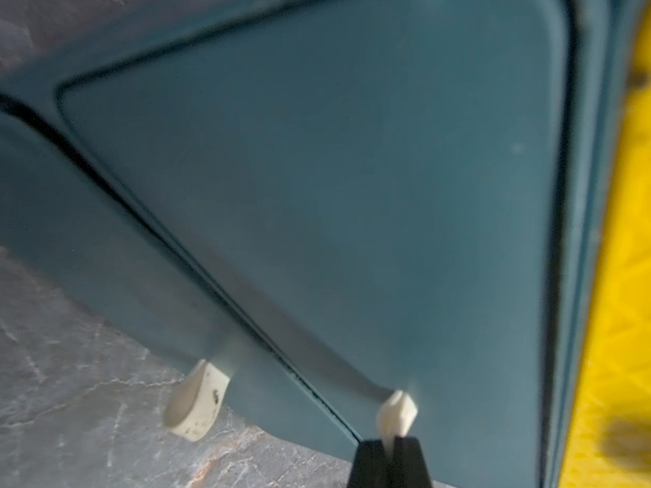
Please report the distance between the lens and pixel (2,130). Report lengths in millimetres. 70
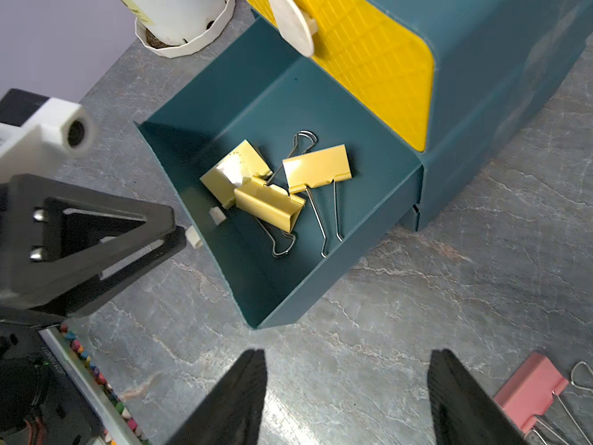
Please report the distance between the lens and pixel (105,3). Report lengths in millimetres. 483
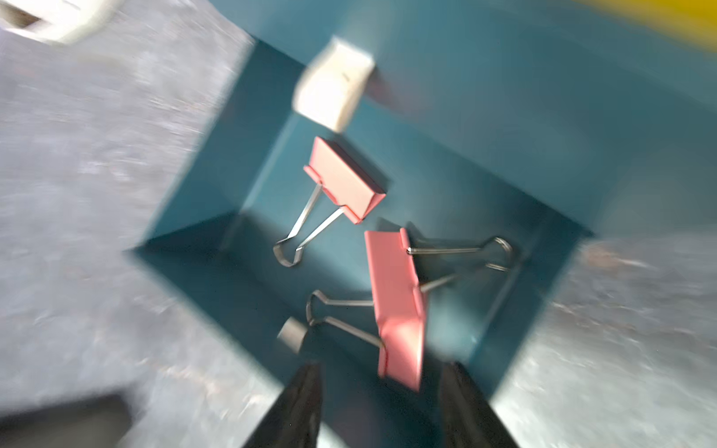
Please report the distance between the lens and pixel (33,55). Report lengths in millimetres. 313
